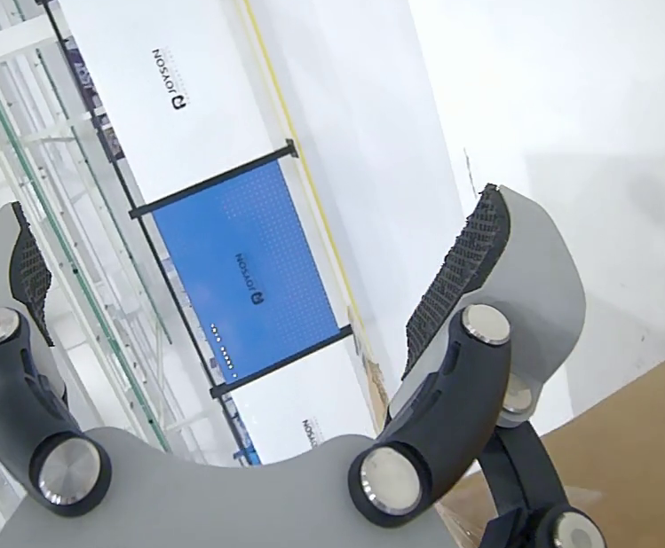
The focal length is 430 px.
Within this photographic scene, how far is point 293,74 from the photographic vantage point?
2312mm

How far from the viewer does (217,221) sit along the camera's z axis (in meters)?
2.736

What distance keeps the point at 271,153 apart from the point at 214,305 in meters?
1.109

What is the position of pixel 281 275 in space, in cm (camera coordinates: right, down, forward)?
(-38.9, 1.1, 302.7)

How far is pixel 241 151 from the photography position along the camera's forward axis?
2652mm

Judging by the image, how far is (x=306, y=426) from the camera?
11.436 feet

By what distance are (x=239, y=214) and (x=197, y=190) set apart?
326 mm

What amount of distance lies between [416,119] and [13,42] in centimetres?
232.5

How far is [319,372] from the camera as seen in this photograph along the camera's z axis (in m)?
3.387

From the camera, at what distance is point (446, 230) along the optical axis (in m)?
1.609

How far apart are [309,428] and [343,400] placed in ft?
1.088

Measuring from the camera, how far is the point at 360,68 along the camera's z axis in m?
1.612

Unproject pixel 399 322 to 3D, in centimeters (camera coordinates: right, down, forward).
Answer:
(33.4, 25.4, 249.6)

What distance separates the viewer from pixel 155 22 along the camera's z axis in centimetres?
219.3

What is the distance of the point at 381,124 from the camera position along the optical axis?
1682 millimetres

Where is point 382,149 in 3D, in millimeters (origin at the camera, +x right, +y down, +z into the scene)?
(198, -516, 1766)
